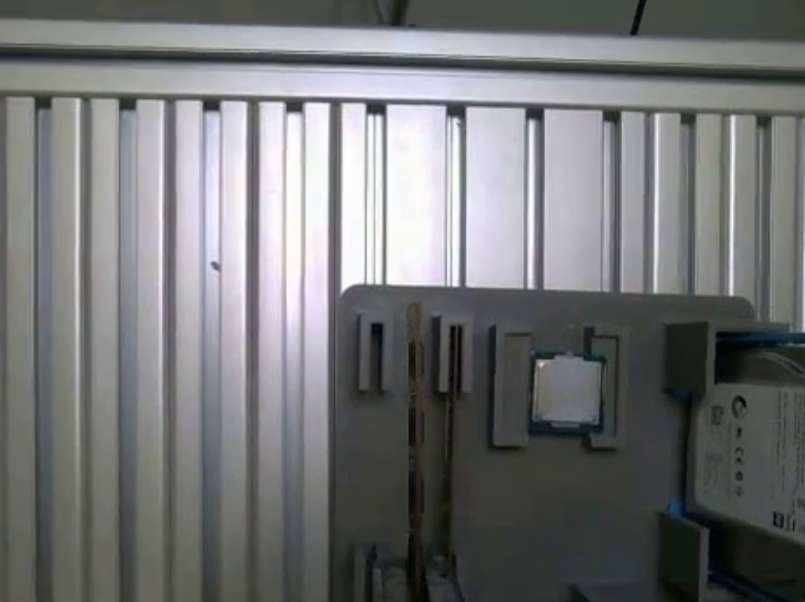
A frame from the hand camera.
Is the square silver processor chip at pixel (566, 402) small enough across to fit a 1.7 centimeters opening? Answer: no
